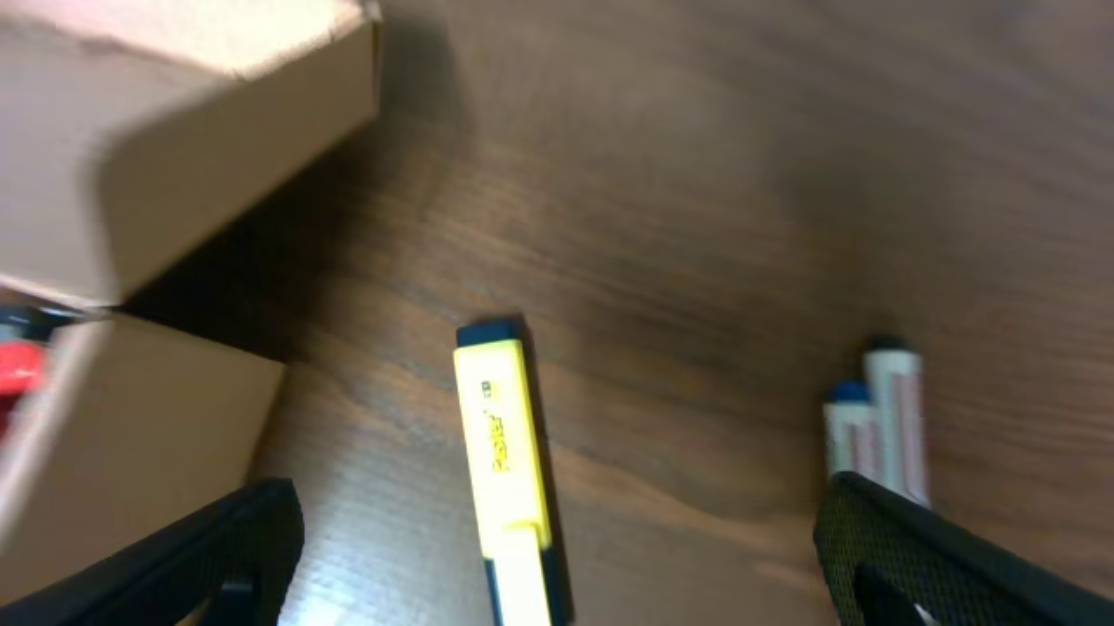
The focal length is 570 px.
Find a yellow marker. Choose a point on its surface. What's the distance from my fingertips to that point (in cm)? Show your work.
Where the fingertips would meet: pixel (550, 518), depth ≈ 9.5 cm
Yellow marker: pixel (500, 437), depth ≈ 20.8 cm
Forward = object depth − fingertip depth = 20.8 − 9.5 = 11.3 cm
Right of the fingertips ≈ -1.9 cm
Down from the fingertips ≈ 1.2 cm
Straight-line distance = √(forward² + right² + down²) = √(11.3² + (-1.9)² + 1.2²) = 11.5 cm
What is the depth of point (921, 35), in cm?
26.8
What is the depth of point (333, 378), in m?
0.225
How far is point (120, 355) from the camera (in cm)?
13.0
